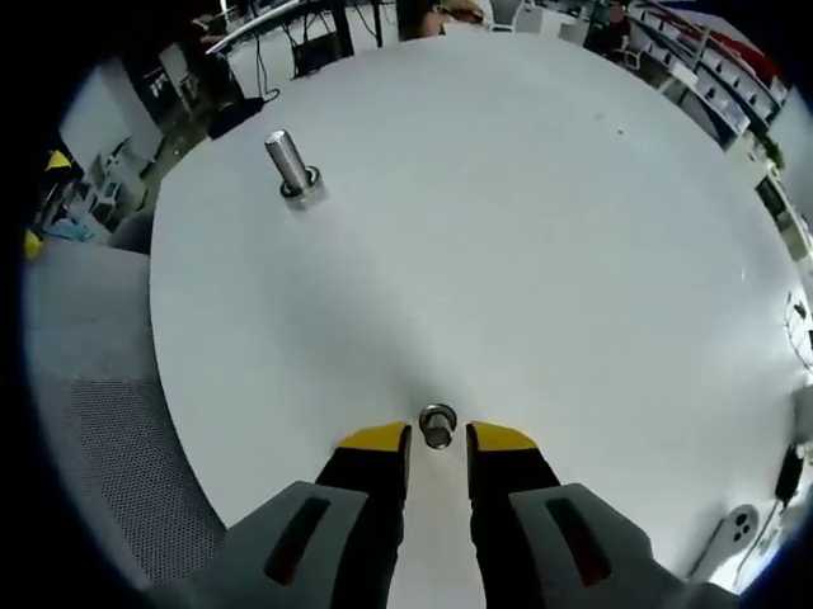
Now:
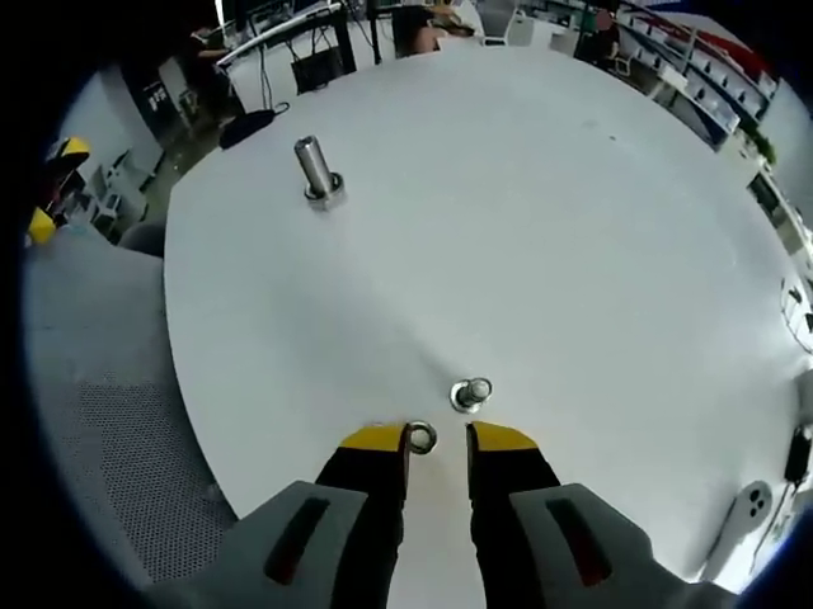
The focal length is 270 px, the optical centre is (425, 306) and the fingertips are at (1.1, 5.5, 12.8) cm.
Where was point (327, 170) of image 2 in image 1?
[302, 165]
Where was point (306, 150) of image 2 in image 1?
[278, 145]
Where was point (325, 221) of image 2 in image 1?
[304, 220]
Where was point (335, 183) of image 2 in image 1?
[312, 179]
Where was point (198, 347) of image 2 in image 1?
[181, 350]
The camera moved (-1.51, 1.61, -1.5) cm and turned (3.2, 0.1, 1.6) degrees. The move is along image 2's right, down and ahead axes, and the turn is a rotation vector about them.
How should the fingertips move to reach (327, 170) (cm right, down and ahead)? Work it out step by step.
Match in image 1: (302, 165)
Lens distortion: too large to triangulate
Depth ≈ 18.2 cm
Right of the camera ≈ -7.7 cm
Down from the camera ≈ -10.6 cm
Offset = (right, down, depth) - fingertips = (-7.7, -10.6, 18.2) - (1.1, 5.5, 12.8) = (-8.8, -16.1, 5.4) cm
Between the fingers? no
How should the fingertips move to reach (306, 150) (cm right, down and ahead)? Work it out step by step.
Match in image 1: (278, 145)
Lens distortion: too large to triangulate
Depth ≈ 15.6 cm
Right of the camera ≈ -8.5 cm
Down from the camera ≈ -11.2 cm
Offset = (right, down, depth) - fingertips = (-8.5, -11.2, 15.6) - (1.1, 5.5, 12.8) = (-9.6, -16.7, 2.8) cm
Between the fingers? no
